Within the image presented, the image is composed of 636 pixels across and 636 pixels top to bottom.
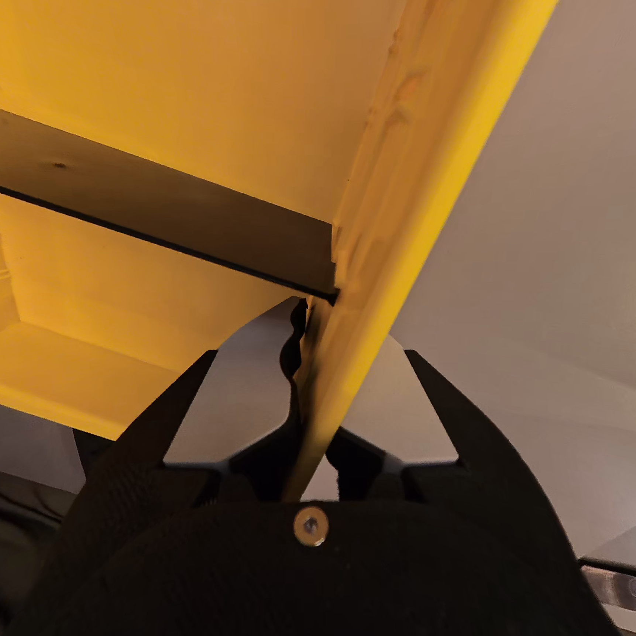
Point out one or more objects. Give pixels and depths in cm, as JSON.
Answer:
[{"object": "yellow bin", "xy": [402, 233], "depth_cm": 5.2}]

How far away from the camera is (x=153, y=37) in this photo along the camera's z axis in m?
0.115

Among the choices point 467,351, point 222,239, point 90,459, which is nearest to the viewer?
point 222,239

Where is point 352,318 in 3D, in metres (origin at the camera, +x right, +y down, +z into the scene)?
(0.008, 0.000, 0.067)

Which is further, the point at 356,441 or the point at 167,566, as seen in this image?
the point at 356,441

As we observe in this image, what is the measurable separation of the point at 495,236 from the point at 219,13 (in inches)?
5.62

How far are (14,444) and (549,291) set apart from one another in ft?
1.498

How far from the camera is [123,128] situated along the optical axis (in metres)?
0.131

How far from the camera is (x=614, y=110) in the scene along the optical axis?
0.113 m

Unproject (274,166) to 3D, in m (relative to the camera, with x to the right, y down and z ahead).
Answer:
(-0.019, -0.066, 0.131)

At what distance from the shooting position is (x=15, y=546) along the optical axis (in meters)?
0.354

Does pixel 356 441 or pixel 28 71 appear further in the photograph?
pixel 28 71

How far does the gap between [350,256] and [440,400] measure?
4.6 cm

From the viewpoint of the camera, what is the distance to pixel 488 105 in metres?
0.043

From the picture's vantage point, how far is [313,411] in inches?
3.10

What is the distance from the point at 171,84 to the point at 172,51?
11 mm

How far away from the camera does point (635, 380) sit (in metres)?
0.165

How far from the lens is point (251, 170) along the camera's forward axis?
0.133 metres
